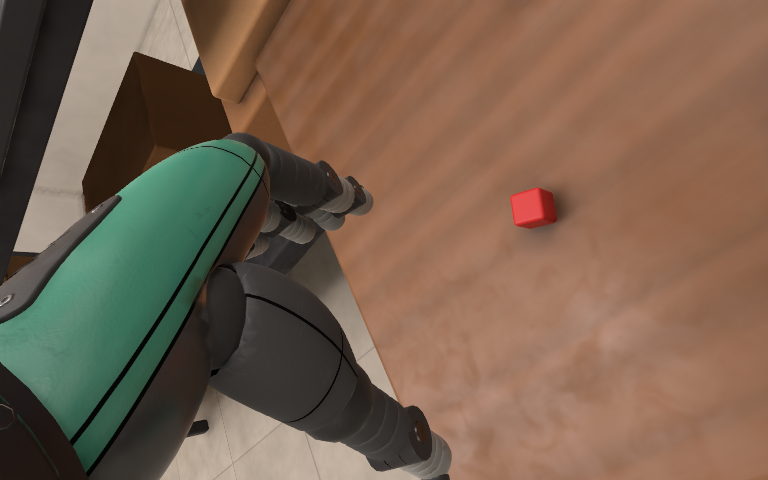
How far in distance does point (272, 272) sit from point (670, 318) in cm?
28.4

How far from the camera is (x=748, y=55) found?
27.7cm

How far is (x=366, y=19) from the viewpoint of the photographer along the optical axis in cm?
52.7

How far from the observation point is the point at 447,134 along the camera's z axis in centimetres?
43.1

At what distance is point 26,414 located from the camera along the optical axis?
0.197 ft

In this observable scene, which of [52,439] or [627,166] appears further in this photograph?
[627,166]

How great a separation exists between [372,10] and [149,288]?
0.515 metres

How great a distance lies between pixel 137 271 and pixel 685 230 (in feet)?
1.033

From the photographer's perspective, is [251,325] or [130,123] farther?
[130,123]

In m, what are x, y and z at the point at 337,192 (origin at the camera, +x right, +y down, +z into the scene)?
(-0.018, -0.018, 0.179)

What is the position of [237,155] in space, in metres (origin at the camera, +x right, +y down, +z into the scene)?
(-0.039, -0.022, 0.123)

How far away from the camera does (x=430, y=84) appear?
0.451 meters

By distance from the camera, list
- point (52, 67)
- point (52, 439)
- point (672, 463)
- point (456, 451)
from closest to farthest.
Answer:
point (52, 439), point (672, 463), point (456, 451), point (52, 67)

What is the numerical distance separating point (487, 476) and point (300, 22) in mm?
578

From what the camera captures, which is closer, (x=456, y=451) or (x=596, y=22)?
(x=596, y=22)

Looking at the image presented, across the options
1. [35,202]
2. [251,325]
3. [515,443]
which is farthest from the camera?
[35,202]

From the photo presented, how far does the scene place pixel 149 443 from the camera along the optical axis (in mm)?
73

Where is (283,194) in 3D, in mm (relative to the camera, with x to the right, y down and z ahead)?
(-34, -15, 156)

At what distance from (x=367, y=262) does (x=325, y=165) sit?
0.314m

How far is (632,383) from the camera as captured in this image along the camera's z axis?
30.5cm

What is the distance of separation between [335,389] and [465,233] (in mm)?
310

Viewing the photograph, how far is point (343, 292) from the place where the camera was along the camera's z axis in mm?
1720

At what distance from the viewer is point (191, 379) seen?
0.082 m
